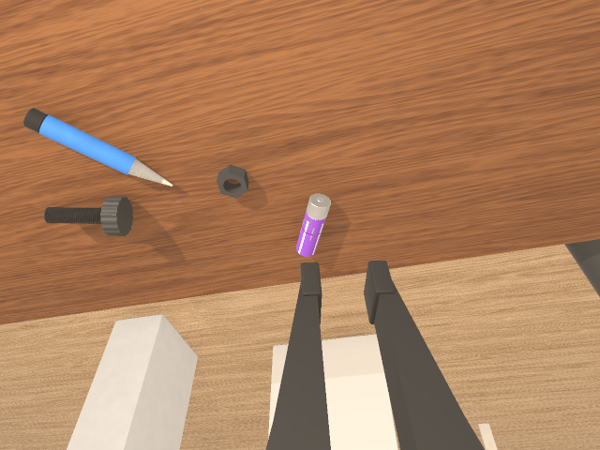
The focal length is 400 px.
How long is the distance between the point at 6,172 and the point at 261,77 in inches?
10.30

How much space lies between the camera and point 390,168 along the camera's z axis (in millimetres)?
366

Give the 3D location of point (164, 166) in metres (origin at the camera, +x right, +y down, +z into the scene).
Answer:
(-0.125, -0.054, 0.363)

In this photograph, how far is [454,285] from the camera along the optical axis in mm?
1866

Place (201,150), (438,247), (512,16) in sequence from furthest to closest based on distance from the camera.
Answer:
(438,247)
(201,150)
(512,16)

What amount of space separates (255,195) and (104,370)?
73.32 inches

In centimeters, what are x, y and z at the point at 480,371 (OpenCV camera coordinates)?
(110.1, 89.4, 245.4)

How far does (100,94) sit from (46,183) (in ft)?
0.403

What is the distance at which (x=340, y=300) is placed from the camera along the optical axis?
1.949 meters

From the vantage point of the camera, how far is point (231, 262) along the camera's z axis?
1.499 feet

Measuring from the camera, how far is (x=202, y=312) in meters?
2.025

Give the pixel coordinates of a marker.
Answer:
(88, 145)

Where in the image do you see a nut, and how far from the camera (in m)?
(230,187), 0.373 m

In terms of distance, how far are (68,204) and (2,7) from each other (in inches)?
7.17

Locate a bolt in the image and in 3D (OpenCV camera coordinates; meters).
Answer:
(109, 216), at (-0.175, -0.008, 0.362)

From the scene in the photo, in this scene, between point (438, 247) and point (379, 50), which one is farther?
point (438, 247)

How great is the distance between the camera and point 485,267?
177.7 centimetres

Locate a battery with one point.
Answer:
[313, 224]

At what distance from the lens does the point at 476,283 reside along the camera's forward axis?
1856mm

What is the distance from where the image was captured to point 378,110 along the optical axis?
32.6 centimetres

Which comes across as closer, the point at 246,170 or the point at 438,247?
the point at 246,170
